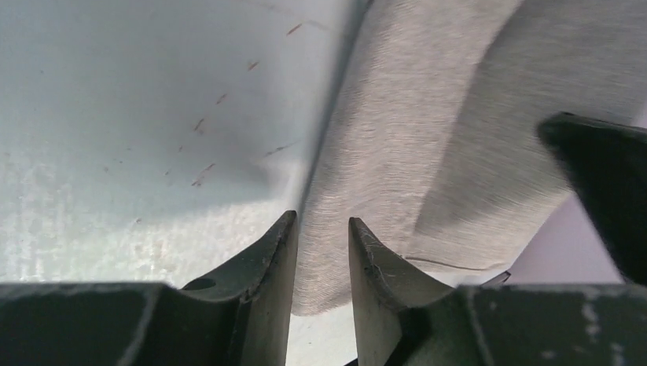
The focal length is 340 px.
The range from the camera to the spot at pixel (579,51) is 0.15 metres.
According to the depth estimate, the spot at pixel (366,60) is 0.13 metres from the camera.
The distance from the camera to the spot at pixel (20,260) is 0.10 metres.
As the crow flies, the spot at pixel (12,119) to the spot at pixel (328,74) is 0.10 metres.
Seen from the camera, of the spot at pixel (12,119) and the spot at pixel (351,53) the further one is the spot at pixel (351,53).
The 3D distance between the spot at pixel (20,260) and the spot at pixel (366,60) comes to 0.13 metres.
